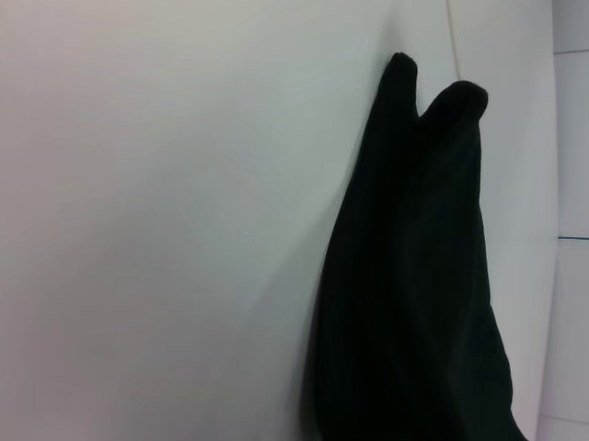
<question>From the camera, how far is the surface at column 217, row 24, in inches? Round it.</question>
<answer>5</answer>
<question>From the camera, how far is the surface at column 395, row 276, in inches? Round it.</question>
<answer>8</answer>
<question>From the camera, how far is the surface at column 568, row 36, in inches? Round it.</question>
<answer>36</answer>
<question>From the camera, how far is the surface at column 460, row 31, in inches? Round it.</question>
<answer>14</answer>
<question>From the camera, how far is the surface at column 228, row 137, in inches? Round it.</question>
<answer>6</answer>
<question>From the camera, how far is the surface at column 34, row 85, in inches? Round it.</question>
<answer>4</answer>
